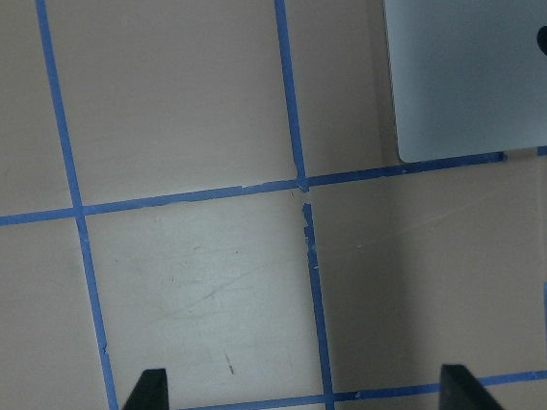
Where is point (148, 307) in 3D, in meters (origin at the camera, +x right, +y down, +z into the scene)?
(-0.136, 0.112, 0.487)

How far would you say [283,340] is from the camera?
1.604 feet

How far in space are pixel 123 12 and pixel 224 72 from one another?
11.2 cm

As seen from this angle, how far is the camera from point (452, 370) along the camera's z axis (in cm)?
13.4

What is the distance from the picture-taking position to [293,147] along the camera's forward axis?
0.456m

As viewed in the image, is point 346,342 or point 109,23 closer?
point 109,23

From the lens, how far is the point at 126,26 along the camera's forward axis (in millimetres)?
440

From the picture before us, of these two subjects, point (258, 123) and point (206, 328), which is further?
point (206, 328)

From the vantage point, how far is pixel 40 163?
465 millimetres

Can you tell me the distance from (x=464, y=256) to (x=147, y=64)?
14.81 inches

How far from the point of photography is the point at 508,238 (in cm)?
46.4

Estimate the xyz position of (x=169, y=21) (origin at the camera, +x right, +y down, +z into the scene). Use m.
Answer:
(-0.100, -0.177, 0.438)

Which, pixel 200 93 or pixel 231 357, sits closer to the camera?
pixel 200 93

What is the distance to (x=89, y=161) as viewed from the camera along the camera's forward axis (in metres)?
0.464

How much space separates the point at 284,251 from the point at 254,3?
0.810ft

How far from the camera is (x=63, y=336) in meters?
0.495

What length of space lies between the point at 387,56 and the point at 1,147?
15.77 inches

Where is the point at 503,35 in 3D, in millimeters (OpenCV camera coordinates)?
(216, -160, 426)

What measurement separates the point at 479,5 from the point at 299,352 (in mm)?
390

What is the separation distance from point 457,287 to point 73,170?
420 millimetres

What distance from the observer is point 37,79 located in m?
0.451
